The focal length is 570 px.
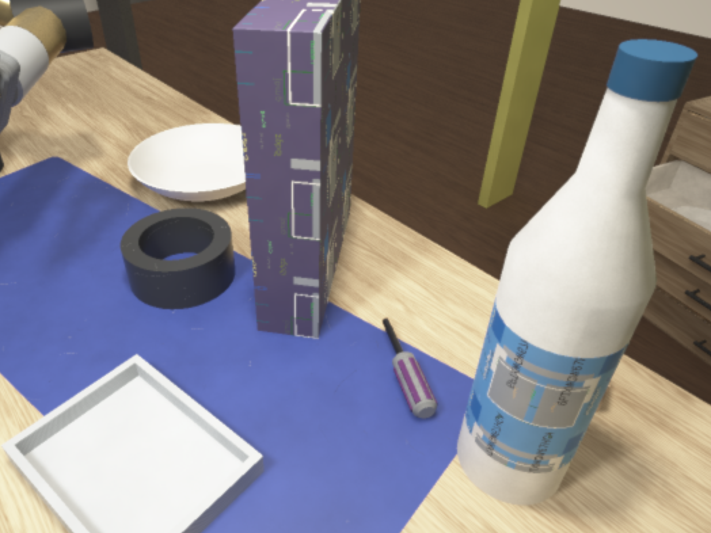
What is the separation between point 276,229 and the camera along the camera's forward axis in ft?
1.51

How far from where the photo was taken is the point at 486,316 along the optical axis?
0.57m

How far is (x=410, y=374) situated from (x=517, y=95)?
180.4 cm

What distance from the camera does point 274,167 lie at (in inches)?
16.75

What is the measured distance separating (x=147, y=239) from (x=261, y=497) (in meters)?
0.30

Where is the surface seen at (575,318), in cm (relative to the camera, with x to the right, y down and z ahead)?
(11.2, 2.7, 30.7)

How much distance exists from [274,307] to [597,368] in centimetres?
27.6

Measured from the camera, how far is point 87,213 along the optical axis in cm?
67.8

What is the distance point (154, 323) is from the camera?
1.756 feet

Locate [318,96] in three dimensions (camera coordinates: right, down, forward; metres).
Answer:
(-0.026, -0.115, 0.388)

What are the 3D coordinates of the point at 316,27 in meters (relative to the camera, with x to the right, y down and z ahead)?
(-0.026, -0.154, 0.369)

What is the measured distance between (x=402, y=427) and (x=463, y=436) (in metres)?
0.05

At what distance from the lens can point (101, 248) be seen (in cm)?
62.4

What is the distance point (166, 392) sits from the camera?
17.94 inches

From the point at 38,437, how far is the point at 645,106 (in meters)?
0.45

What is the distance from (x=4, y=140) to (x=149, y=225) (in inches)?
16.92

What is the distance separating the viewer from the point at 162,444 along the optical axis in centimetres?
42.9

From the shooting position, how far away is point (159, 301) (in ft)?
1.79
